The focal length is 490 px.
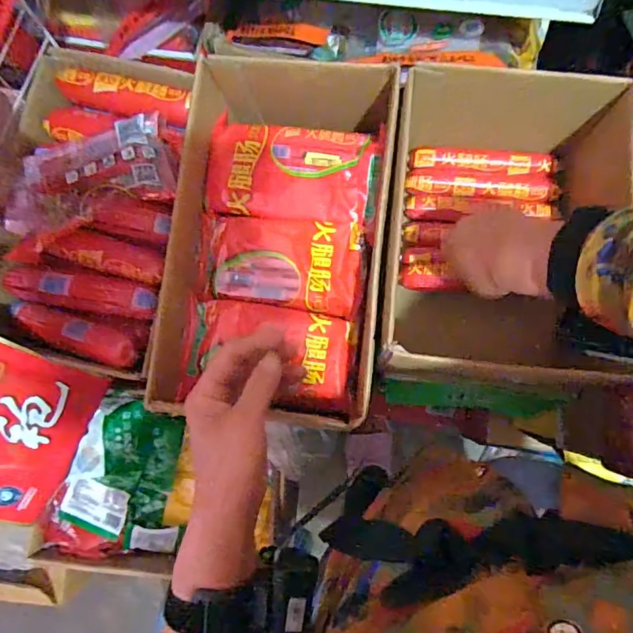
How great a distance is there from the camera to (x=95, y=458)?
71.3 cm

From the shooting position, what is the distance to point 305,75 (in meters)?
0.547

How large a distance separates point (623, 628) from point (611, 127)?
43.3cm

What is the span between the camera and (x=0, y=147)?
0.539m

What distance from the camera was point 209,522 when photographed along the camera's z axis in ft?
1.079

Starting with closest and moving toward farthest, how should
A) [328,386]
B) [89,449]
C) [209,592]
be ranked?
[209,592] < [328,386] < [89,449]

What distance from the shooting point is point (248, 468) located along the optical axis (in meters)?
0.338

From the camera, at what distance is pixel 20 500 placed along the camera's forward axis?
50.6 centimetres

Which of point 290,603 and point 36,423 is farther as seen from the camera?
point 36,423

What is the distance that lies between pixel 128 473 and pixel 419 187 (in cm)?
58.6

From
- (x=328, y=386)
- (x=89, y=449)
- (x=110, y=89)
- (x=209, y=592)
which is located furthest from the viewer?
(x=89, y=449)

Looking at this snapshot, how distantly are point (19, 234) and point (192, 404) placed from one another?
304 millimetres

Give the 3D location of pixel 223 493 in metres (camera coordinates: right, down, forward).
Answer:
(-0.063, 0.120, 0.330)

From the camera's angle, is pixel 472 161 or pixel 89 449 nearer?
pixel 472 161

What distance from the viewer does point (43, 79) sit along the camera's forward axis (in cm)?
55.3

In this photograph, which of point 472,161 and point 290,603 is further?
point 472,161

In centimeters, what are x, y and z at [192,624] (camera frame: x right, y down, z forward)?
(-8.1, 20.1, 31.8)

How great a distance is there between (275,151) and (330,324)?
0.617 ft

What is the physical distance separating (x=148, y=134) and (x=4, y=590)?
80.9 centimetres

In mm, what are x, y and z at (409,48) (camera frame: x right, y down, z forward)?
(106, -307, 557)

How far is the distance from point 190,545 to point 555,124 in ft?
1.773

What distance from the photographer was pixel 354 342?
0.495 metres

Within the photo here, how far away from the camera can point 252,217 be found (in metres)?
0.511
